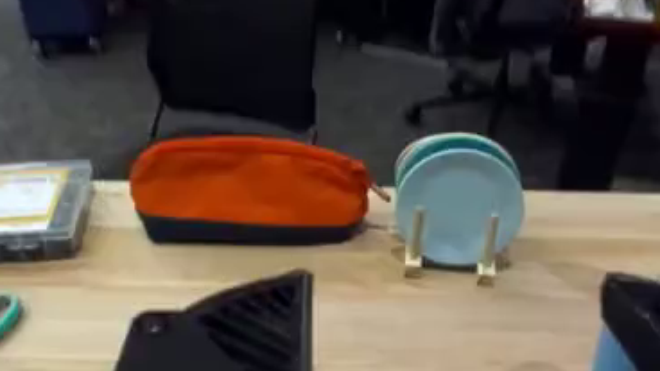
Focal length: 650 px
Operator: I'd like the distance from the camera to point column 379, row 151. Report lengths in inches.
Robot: 88.3
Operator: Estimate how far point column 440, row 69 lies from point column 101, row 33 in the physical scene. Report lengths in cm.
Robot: 158.5
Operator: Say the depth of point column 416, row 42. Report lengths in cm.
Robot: 294.4
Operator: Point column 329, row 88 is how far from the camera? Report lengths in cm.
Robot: 264.4
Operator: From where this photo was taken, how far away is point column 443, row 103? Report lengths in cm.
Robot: 248.1
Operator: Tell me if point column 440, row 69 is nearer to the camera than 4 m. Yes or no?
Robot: Yes
